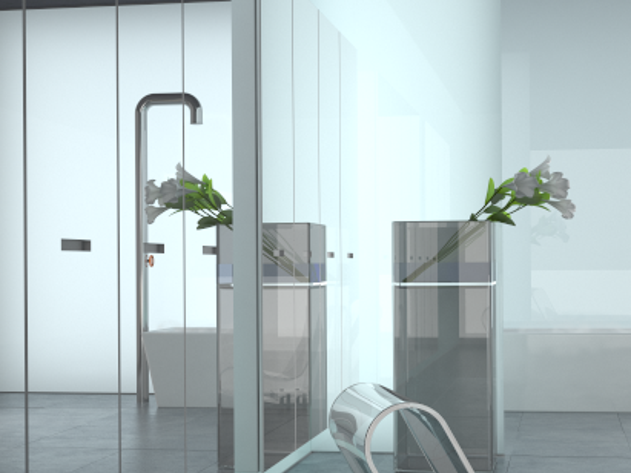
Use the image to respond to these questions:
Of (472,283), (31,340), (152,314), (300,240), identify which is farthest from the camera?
(472,283)

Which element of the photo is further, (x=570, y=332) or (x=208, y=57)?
(x=570, y=332)

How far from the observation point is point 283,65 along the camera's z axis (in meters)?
6.22

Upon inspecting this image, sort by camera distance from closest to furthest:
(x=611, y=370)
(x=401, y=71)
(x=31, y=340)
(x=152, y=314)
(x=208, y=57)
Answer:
(x=31, y=340)
(x=152, y=314)
(x=208, y=57)
(x=401, y=71)
(x=611, y=370)

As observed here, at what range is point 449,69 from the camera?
8.85 meters

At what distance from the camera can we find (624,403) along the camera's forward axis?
36.7 ft

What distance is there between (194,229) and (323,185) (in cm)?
259

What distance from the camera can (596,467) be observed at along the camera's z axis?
26.9ft

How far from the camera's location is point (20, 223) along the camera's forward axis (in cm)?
319

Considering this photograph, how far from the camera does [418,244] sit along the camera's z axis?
8.06 meters

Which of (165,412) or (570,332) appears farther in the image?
(570,332)

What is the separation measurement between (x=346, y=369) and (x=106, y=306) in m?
4.24

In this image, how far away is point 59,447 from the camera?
341cm

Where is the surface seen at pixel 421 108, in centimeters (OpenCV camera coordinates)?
(69, -83, 887)

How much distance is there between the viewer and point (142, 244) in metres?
4.11

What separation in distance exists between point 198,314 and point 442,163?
4.35 meters

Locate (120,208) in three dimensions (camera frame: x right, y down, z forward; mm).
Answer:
(-560, -81, 3912)

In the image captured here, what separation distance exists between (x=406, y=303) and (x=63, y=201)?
4770 millimetres

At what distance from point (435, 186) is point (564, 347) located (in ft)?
9.94

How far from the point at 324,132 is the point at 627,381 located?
16.3ft

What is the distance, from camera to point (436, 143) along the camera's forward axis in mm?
8851

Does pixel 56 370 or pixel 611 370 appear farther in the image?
pixel 611 370

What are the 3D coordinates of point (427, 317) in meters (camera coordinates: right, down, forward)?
(0.66, 0.48, 8.04)
